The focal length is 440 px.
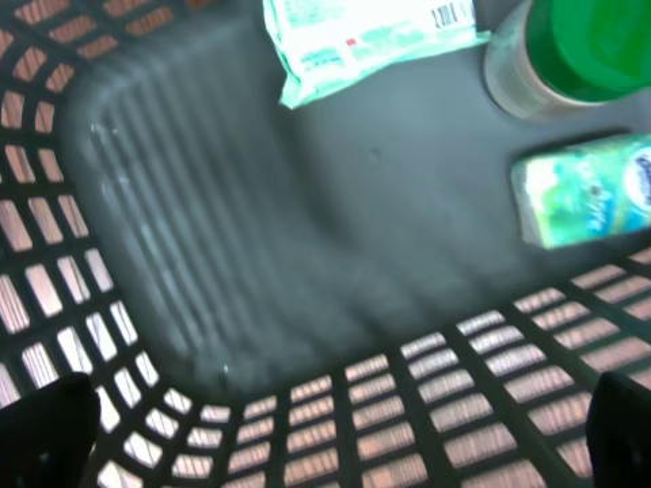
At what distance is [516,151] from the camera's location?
272 millimetres

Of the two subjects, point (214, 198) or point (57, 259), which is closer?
point (57, 259)

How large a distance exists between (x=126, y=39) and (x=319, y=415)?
0.238 metres

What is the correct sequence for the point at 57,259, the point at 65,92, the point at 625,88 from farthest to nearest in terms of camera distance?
the point at 65,92, the point at 57,259, the point at 625,88

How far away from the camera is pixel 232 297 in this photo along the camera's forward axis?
0.942 ft

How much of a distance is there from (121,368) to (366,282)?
0.507 feet

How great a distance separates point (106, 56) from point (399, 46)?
0.555 ft

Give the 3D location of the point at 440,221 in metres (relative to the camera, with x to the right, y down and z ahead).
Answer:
(0.072, -0.014, 0.278)

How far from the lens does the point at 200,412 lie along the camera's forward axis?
0.270m

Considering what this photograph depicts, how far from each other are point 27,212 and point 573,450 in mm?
266

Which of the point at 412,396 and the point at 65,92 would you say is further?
the point at 65,92

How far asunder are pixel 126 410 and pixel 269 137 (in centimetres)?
17.7

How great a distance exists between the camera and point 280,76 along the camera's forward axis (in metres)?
0.270

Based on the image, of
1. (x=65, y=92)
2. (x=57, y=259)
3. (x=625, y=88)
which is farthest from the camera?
(x=65, y=92)

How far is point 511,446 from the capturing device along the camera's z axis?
0.167 m

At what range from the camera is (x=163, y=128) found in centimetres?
27.4

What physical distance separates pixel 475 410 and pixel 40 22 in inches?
10.68

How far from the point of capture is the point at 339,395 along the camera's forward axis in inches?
9.79

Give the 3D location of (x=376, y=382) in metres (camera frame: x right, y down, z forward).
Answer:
(0.028, 0.077, 0.246)

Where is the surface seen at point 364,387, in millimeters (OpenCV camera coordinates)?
(21, 80, 246)

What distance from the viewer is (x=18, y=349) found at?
7.45 inches

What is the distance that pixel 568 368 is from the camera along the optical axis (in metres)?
0.196

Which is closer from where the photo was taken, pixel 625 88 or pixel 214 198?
pixel 625 88
